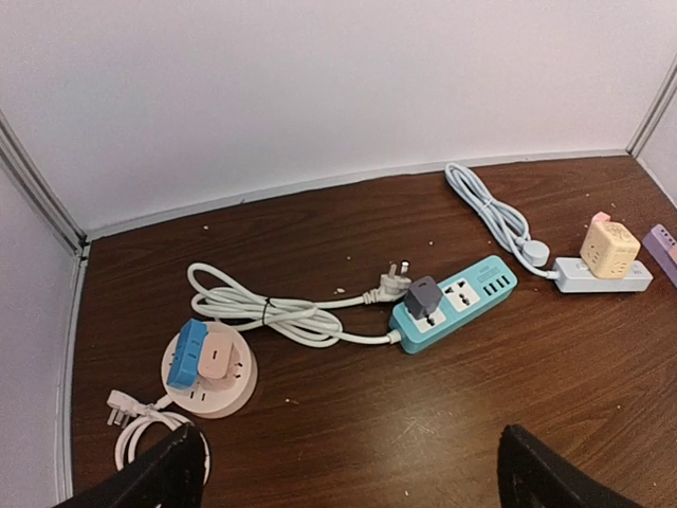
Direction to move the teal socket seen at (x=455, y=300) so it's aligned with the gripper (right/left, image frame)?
Left.
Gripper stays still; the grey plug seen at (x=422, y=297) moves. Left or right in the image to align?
Left.
